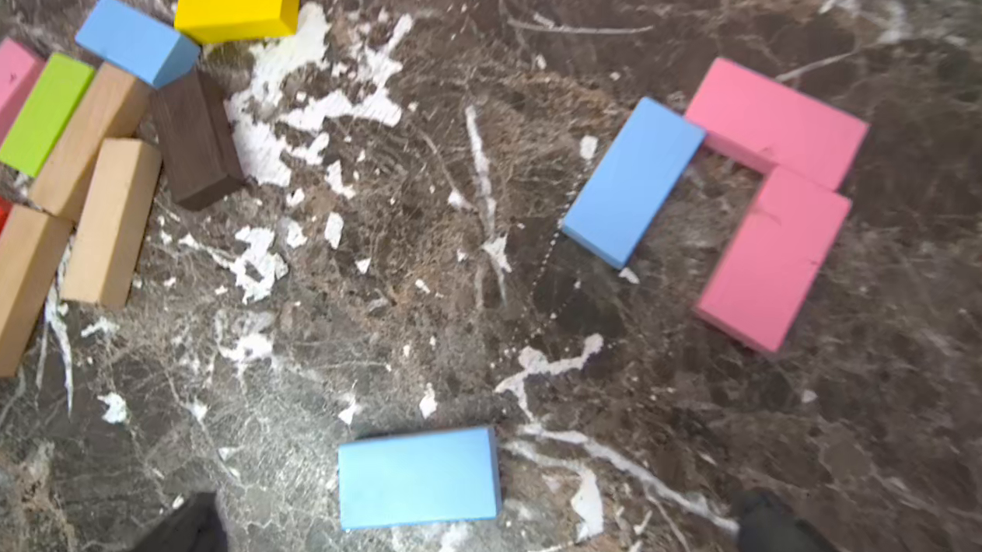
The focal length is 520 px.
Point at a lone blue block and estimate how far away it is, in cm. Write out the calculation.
Location: (419, 476)
Opposite edges: (338, 486), (498, 471)
Apparent size = √((498 - 338)² + (486 - 471)²) = 161 px
Real size ≈ 6.2 cm
Depth = focal length × real size / apparent size = 520 × 6.2 / 161 = 20.0 cm
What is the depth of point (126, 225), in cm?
25.1
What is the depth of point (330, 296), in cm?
23.6
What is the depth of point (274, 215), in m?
0.251
